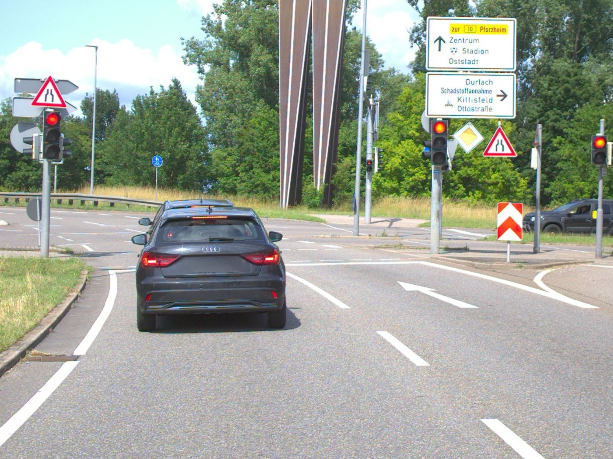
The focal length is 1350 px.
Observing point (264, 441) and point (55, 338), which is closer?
point (264, 441)

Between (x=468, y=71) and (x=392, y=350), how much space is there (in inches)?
816

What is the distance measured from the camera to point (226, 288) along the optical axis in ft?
49.0

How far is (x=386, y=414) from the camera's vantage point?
959 cm

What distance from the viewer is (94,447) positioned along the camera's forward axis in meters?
8.41

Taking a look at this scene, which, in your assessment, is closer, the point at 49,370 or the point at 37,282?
the point at 49,370

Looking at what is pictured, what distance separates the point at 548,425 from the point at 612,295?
39.7 feet

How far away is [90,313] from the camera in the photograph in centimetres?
1796

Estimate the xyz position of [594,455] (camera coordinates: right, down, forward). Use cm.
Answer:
(175, 136, 818)

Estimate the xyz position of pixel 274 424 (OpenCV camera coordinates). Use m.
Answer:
(-0.22, 1.32, 9.16)

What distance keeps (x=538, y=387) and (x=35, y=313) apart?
23.3ft

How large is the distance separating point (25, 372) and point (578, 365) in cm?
504

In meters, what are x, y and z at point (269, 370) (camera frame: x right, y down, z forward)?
(-0.33, 1.25, 12.03)

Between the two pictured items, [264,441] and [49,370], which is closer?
[264,441]

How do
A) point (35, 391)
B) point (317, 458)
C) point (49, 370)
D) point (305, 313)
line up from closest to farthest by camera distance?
point (317, 458)
point (35, 391)
point (49, 370)
point (305, 313)

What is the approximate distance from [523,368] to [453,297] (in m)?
7.63

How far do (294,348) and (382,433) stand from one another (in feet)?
16.3

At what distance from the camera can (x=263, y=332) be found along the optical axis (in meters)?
15.3

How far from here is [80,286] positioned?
20.7 m

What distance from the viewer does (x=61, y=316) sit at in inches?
656

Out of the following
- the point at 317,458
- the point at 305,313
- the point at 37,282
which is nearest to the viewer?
the point at 317,458

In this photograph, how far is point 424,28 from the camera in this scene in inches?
1317

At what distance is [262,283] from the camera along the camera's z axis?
15.0 m
